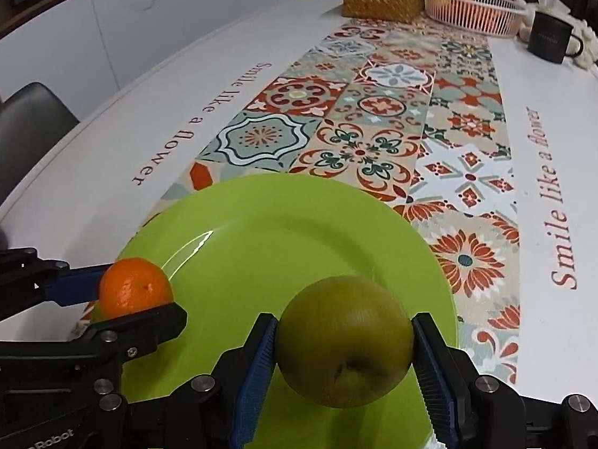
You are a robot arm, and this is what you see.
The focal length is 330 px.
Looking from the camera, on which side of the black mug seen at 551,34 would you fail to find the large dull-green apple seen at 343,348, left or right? right
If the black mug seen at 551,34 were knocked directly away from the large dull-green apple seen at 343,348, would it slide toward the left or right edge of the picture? right
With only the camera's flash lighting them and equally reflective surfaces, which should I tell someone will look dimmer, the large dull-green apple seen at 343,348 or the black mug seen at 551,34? the black mug
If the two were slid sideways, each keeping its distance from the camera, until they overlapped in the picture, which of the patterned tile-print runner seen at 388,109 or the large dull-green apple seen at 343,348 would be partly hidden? the patterned tile-print runner
